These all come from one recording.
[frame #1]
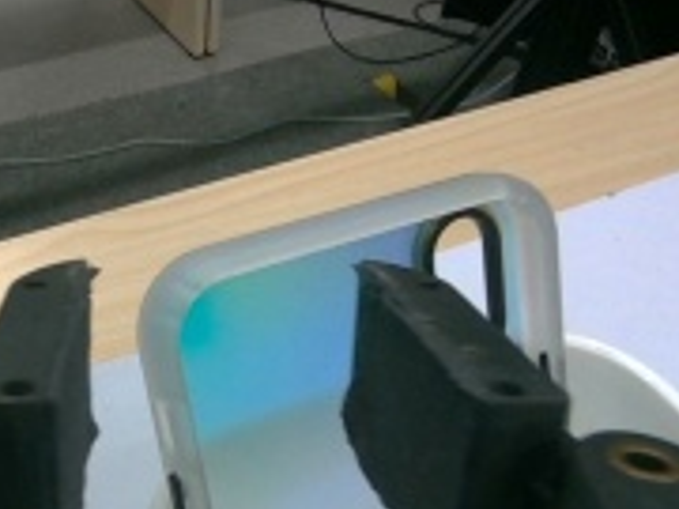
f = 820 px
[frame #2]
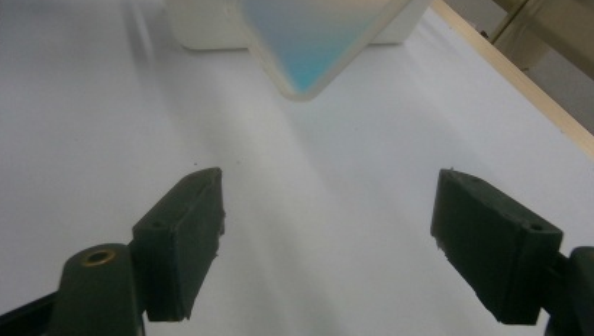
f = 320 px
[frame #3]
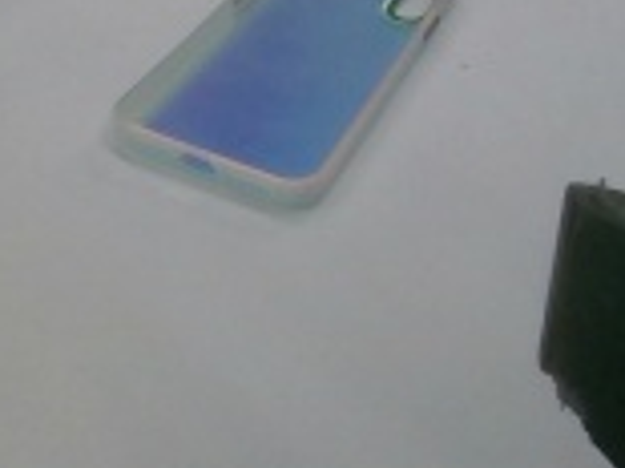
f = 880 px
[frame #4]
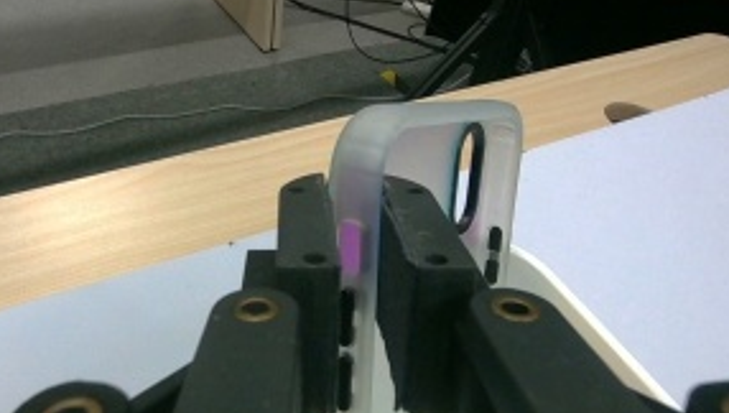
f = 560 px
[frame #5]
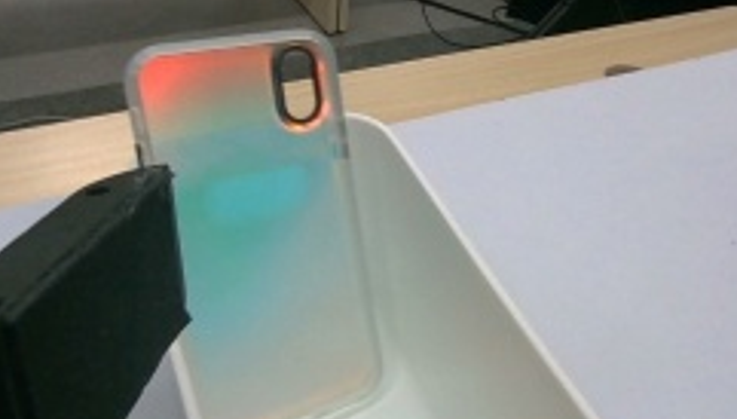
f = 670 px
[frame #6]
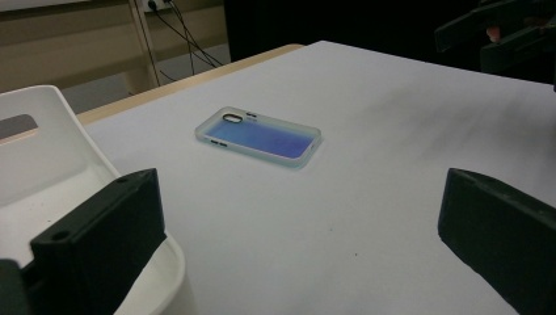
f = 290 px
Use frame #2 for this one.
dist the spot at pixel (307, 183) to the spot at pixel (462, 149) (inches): 6.3
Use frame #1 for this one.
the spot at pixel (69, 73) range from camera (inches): 64.8
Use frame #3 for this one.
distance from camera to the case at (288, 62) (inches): 12.4
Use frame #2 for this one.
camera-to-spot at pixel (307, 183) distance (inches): 9.0
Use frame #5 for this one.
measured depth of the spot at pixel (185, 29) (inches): 72.2
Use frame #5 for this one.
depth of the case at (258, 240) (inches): 9.9
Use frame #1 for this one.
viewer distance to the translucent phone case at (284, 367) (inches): 4.9
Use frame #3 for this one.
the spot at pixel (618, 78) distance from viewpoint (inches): 12.6
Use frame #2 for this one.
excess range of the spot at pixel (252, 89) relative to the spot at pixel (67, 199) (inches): 3.5
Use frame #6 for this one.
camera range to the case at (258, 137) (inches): 14.1
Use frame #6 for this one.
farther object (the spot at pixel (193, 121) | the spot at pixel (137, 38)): spot at pixel (137, 38)
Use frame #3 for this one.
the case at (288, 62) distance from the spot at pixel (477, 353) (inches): 5.2
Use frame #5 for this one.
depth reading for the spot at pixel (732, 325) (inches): 12.6
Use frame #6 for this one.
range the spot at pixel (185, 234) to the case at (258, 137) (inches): 6.2
